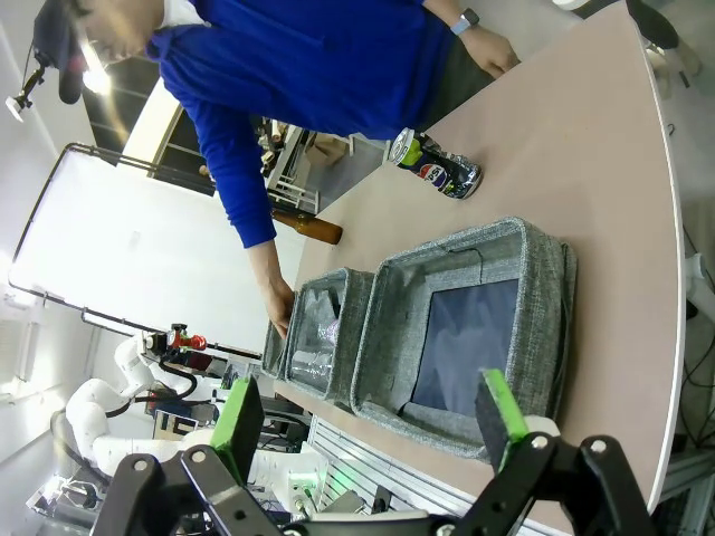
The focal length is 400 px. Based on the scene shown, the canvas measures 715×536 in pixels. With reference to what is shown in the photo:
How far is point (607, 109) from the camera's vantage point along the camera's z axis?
0.36m

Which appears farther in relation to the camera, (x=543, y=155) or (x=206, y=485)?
(x=543, y=155)

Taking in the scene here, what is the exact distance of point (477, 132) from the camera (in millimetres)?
591

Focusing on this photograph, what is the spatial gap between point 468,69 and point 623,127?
48.1 centimetres

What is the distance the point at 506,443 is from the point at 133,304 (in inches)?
86.08

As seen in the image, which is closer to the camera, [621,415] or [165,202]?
[621,415]

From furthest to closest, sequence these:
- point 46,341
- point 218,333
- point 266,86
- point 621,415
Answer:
point 46,341 → point 218,333 → point 266,86 → point 621,415

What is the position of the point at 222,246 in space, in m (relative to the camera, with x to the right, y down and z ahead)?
(-0.777, -0.172, 2.243)

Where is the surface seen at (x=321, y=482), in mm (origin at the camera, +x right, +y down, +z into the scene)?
(-103, 577, 1031)

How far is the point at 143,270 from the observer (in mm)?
1985

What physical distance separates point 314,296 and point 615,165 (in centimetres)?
66.8

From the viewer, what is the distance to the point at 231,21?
59.5 cm

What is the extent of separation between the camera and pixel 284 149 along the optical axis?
4.51 meters

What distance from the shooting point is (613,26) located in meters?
0.36

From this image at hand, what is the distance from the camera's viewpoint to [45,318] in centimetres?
299.1

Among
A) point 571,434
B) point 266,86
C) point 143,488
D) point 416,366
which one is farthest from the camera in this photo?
point 266,86

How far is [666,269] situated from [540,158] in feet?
0.75

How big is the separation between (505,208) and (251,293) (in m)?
1.93

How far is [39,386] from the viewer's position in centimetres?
292.3

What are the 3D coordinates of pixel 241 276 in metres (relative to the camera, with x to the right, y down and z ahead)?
(-0.659, 0.001, 2.239)

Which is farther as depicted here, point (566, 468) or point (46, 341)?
point (46, 341)

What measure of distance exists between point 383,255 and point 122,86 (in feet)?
14.94

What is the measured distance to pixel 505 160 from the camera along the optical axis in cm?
51.3
